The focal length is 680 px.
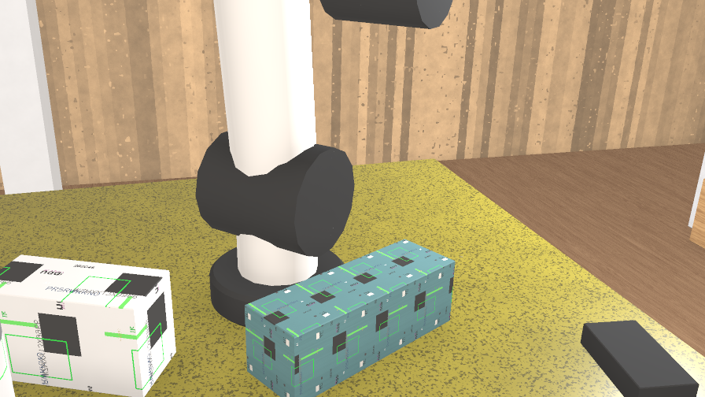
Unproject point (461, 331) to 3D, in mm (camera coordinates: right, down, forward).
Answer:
(106, 129, 657)

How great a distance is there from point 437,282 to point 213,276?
0.729 feet

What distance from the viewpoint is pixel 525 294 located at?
72.6cm

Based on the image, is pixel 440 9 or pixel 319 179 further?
pixel 440 9

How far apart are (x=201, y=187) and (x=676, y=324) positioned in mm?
1797

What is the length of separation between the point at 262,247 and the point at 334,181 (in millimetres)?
94

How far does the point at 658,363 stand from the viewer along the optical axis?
57.7cm

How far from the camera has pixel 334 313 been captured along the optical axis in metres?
0.55

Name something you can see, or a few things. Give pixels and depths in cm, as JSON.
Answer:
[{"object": "box", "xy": [636, 361], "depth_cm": 57.9}]

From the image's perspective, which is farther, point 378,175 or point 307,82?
point 378,175

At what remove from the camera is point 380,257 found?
65.1cm

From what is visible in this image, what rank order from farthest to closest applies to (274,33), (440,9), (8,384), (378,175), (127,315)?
(378,175) > (440,9) > (274,33) > (127,315) > (8,384)

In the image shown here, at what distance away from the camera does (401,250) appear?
2.181 ft

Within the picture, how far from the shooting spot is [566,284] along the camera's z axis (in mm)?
749

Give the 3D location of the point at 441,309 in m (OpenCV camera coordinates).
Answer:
(0.087, 0.108, 0.657)

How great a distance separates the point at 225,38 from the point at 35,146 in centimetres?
195.1

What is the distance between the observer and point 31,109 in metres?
2.23

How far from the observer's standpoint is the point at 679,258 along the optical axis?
2.42 metres
